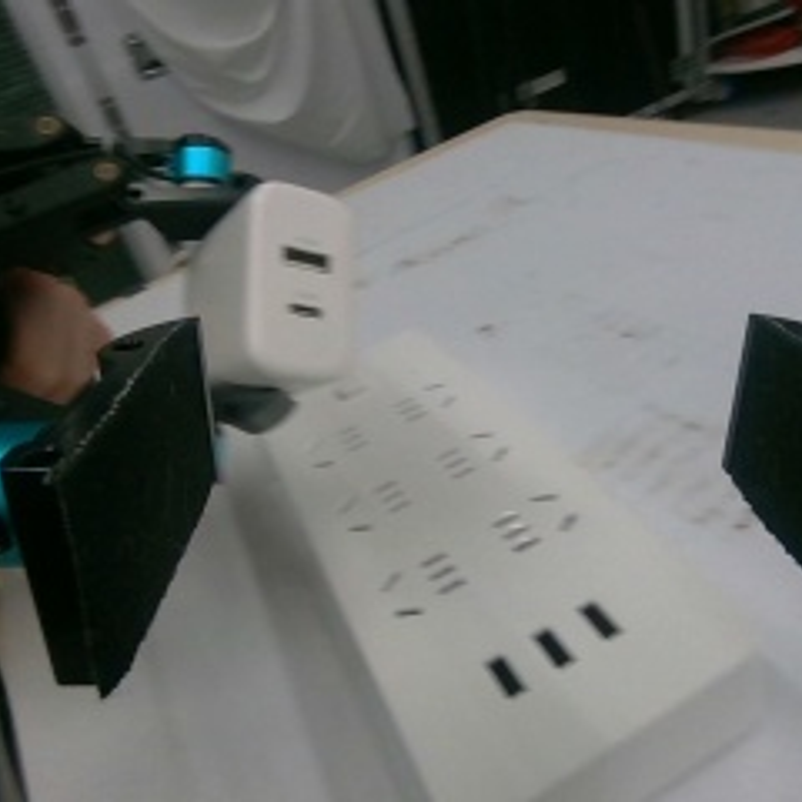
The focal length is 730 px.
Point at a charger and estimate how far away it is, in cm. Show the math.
Pixel: (275, 309)
Opposite edges: (270, 182), (270, 385)
Span in pixels = 385 - 182 = 203 px
Real span ≈ 4.8 cm
Depth = focal length × real span / span in pixels = 730 × 4.8 / 203 = 17.3 cm
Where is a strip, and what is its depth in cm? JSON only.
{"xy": [509, 566], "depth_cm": 20.7}
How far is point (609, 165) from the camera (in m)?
0.525
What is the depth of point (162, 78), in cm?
174.6
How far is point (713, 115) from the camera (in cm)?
243.5
